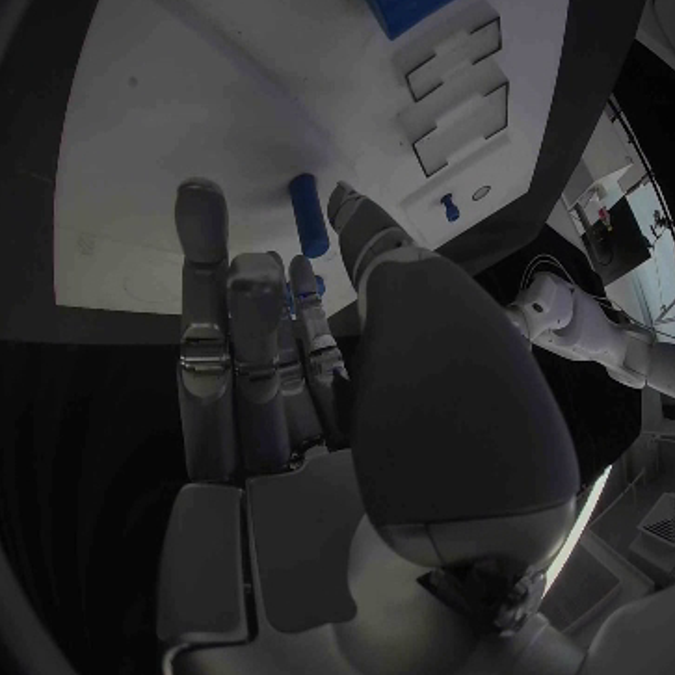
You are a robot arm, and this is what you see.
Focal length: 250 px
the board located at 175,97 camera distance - 65 mm.
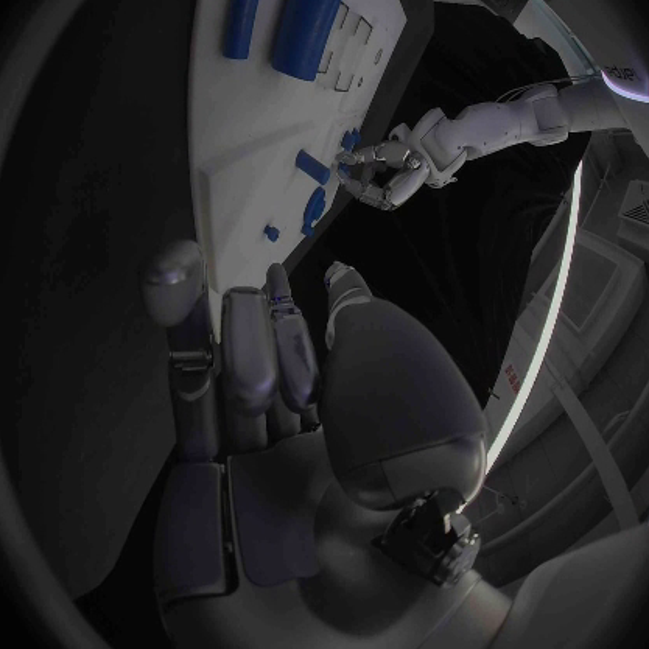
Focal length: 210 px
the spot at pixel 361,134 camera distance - 394 mm.
